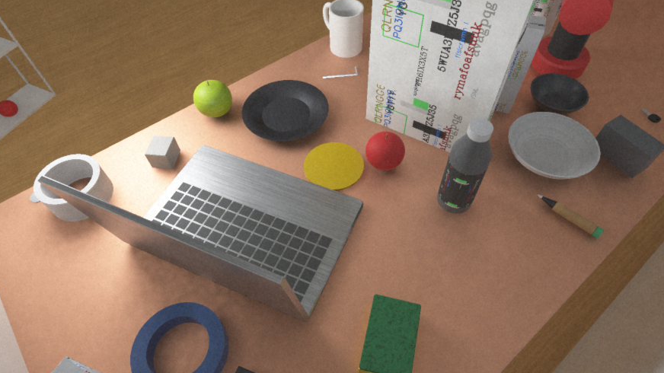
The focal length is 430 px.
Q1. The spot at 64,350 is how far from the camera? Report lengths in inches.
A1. 21.6 in

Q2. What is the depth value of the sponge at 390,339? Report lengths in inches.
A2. 20.2 in

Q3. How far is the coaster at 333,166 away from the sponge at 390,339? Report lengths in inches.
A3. 11.8 in

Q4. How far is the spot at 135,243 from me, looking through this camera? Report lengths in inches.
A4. 23.2 in

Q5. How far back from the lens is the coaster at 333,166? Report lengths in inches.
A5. 27.9 in

